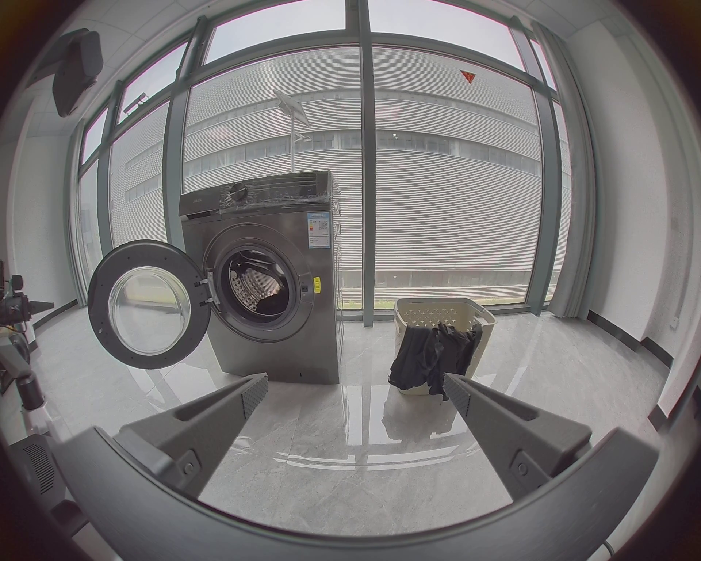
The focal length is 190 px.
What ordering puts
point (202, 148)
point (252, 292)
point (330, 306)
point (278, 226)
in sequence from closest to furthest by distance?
point (278, 226), point (330, 306), point (252, 292), point (202, 148)

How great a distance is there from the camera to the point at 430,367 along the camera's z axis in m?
0.53

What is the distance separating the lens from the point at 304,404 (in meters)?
0.67

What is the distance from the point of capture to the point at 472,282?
130.0cm

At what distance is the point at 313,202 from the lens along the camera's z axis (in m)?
0.53

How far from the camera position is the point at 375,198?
1.00 metres

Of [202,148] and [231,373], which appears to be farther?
[202,148]

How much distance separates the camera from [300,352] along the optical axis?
27.88 inches

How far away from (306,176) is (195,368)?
1077 millimetres

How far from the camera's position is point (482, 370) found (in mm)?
784

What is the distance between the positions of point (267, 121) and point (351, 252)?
106.8 centimetres

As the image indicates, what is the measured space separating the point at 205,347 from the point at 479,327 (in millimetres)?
1421

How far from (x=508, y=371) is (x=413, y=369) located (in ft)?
2.10

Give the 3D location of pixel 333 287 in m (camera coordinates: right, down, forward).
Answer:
(-0.058, 0.025, 0.623)

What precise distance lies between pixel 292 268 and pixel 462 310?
0.76 m

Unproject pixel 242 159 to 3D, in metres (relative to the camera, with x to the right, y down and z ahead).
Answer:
(-0.738, -0.823, 1.045)

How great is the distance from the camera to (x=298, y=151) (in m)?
1.04

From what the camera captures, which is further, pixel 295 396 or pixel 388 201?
pixel 388 201

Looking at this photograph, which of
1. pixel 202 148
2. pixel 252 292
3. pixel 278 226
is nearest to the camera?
pixel 278 226

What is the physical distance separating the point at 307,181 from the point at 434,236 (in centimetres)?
96.7

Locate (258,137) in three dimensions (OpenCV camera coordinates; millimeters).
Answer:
(-616, -950, 1001)

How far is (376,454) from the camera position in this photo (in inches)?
18.78

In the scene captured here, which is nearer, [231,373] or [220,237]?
[220,237]
